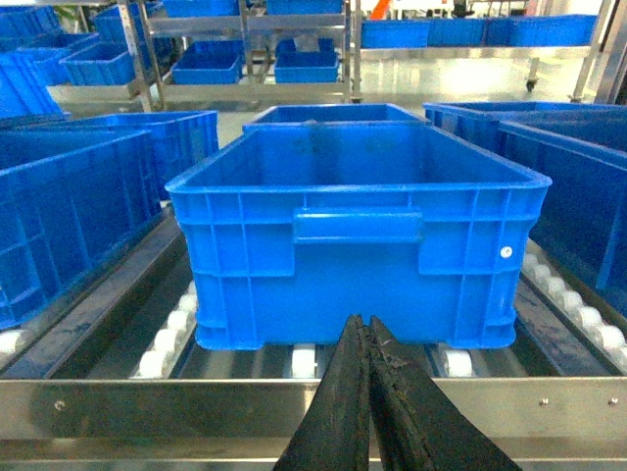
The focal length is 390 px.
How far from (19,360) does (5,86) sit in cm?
93.5

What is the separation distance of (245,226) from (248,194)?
2.8cm

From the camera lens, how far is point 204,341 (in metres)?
0.370

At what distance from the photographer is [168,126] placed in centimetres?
78.7

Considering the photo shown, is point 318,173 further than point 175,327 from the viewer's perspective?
Yes

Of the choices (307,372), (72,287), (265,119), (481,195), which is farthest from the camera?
(265,119)

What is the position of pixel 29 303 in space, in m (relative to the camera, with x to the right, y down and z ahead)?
(-0.327, 0.072, 0.434)

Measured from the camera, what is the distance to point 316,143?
0.706 meters

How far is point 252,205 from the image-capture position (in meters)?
0.314

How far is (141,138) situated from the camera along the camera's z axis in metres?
0.703

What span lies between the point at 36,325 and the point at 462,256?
1.532ft

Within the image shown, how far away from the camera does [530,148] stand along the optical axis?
606 mm

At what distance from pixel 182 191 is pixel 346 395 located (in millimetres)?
273

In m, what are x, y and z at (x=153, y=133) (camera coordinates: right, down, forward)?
(-0.333, -0.209, 0.769)

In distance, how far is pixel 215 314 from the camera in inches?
14.27

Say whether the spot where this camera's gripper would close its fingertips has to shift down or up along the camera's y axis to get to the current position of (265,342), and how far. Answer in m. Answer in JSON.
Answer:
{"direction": "down", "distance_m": 0.076}

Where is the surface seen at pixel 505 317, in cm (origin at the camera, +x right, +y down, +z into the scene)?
(17.1, 7.2, 36.3)

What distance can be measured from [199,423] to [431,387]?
311 millimetres

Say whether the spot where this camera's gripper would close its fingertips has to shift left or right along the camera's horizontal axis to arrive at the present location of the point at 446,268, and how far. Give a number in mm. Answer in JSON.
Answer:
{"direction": "right", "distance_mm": 99}

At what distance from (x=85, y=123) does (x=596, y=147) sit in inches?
41.70

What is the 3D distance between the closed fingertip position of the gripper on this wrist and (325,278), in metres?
0.245

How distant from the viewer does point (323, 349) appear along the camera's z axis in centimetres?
38.4

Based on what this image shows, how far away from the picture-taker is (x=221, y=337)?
0.370 meters

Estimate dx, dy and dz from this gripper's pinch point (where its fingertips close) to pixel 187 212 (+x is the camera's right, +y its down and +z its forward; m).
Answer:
(-0.119, -0.046, 0.219)

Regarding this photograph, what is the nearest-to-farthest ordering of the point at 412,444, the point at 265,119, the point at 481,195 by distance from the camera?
the point at 412,444 < the point at 481,195 < the point at 265,119

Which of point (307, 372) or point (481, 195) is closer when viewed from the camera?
point (481, 195)

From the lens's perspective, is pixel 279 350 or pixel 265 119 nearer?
pixel 279 350
